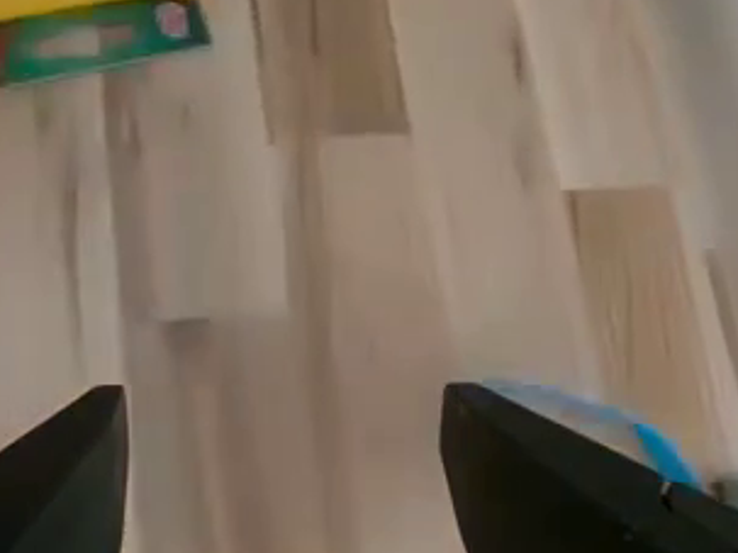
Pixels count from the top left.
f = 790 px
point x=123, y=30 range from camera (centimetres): 20.8
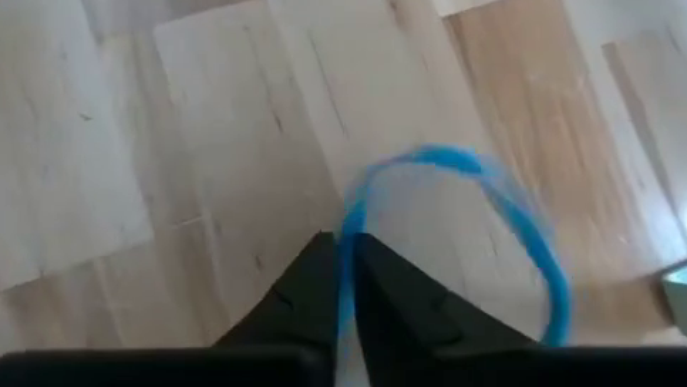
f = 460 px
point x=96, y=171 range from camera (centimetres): 8.6
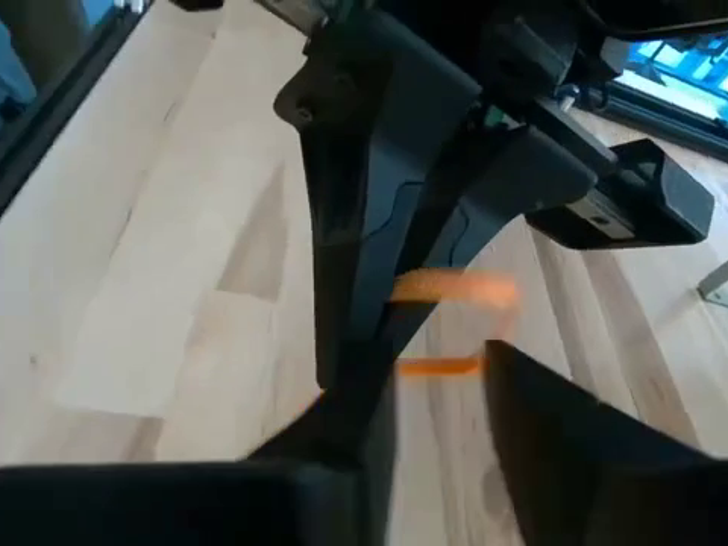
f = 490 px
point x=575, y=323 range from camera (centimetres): 32.5
